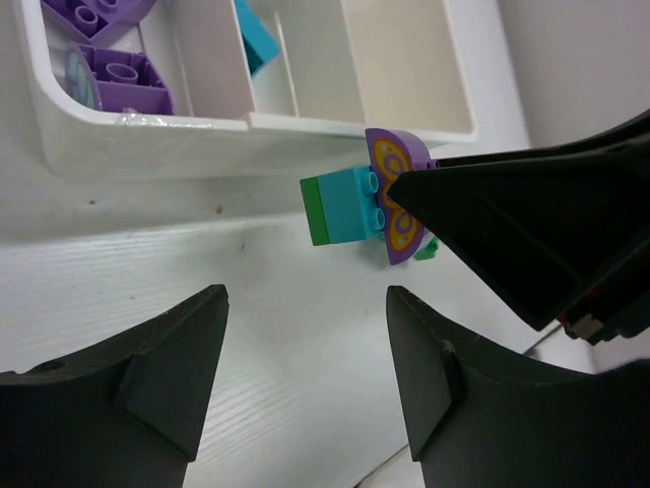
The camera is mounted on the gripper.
For an observer opposite the camera and looking at it, does the purple studded plastic brick seen at (109,80) appear to the left of the small teal brick seen at (355,219)? no
After rotating the frame by 180°, which direction from the small teal brick seen at (355,219), left or right, would you look to find the purple studded plastic brick seen at (109,80)? right
